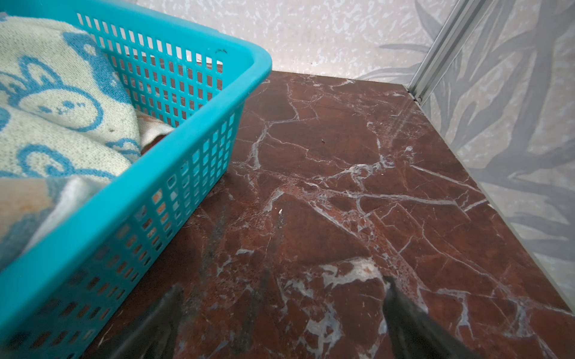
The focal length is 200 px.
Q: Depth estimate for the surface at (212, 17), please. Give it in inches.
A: 13.7 in
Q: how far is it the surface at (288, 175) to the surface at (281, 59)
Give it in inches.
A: 11.0 in
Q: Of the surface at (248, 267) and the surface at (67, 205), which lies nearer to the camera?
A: The surface at (67, 205)
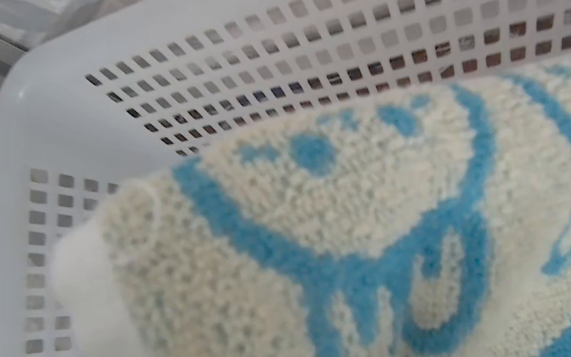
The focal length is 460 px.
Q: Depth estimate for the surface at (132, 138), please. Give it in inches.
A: 11.3 in
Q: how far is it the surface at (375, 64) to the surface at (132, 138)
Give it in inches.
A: 5.9 in
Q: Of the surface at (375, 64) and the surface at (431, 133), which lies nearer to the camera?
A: The surface at (431, 133)
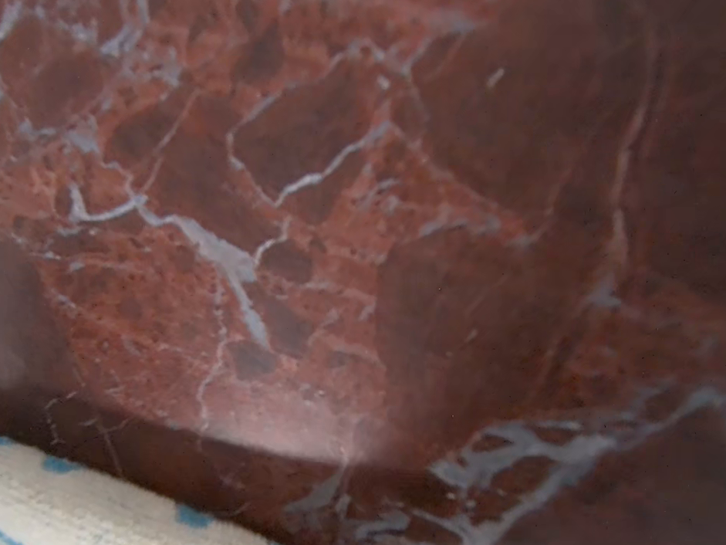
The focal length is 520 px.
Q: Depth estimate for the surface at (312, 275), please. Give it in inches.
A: 3.8 in
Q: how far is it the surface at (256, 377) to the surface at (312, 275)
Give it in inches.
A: 0.9 in
